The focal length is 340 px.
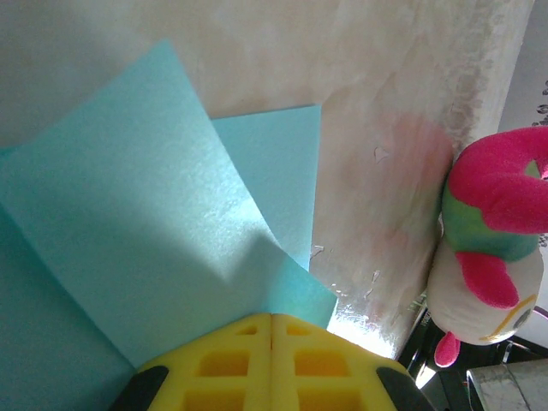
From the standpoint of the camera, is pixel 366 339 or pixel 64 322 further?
pixel 366 339

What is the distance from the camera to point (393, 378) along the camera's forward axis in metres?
0.060

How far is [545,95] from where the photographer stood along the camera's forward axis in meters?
0.477

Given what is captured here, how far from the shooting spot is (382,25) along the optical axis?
0.106 meters

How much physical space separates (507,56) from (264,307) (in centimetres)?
40.4

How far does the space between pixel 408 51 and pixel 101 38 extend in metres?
0.121

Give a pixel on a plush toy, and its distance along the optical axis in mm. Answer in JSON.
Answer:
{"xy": [479, 278], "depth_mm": 247}

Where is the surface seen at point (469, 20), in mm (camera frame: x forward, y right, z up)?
(190, 115, 107)

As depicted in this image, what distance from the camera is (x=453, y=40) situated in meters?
0.175

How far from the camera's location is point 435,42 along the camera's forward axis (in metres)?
0.153

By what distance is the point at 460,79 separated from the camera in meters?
0.211

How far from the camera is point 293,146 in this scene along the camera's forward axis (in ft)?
0.281

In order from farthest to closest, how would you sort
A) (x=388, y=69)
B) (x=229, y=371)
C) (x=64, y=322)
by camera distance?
(x=388, y=69)
(x=229, y=371)
(x=64, y=322)

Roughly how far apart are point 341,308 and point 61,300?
0.121 m

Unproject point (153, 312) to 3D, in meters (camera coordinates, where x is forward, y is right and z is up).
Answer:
(0.064, -0.022, -0.020)

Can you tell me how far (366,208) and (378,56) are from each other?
5.8 centimetres

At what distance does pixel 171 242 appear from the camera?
0.207 ft
